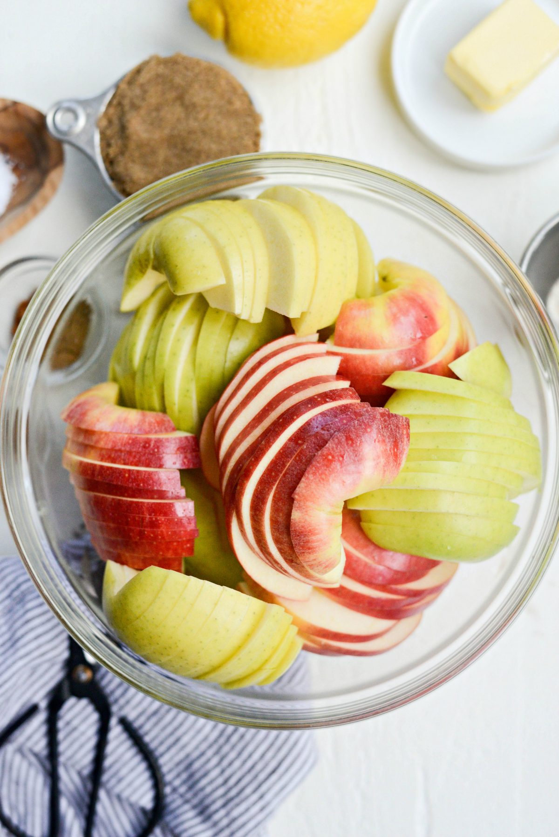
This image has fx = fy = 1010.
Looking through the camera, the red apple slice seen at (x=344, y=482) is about 16.1 inches away.
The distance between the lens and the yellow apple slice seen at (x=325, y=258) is 17.1 inches.
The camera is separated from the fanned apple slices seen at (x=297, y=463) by 16.2 inches.
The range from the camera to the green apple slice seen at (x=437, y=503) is 17.0 inches.
